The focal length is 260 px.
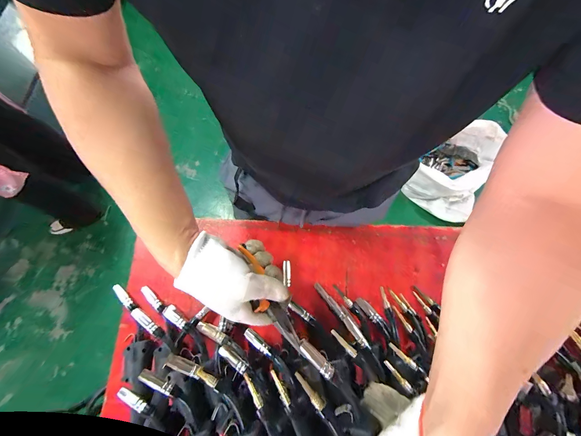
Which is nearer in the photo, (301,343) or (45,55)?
(45,55)

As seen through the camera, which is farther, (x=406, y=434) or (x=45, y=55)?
(x=406, y=434)

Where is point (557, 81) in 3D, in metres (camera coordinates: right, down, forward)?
(0.196, -0.099, 0.186)

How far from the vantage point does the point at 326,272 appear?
54.7 centimetres

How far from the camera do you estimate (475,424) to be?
0.717ft

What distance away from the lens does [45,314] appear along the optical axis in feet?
3.817

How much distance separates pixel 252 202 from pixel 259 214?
3.1 centimetres

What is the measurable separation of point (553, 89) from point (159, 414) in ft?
2.068

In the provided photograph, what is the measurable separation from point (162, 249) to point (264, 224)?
0.310 meters

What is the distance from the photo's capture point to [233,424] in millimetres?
365

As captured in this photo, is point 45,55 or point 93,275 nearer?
point 45,55

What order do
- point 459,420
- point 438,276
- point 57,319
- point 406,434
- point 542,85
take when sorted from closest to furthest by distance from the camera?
point 542,85
point 459,420
point 406,434
point 438,276
point 57,319

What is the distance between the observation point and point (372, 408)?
1.138ft

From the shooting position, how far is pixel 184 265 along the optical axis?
0.914 ft

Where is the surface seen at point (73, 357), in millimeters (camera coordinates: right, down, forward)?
(-929, 597, 1115)

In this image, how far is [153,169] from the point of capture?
0.922ft

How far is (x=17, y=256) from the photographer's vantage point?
1.156 metres

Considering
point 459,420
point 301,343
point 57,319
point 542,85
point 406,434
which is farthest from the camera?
point 57,319

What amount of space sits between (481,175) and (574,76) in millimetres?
1319

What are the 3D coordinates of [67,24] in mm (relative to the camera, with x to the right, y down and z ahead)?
(-206, -180, 239)

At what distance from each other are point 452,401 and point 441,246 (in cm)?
36.9

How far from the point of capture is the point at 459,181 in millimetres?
1284

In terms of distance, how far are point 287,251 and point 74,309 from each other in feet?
4.281
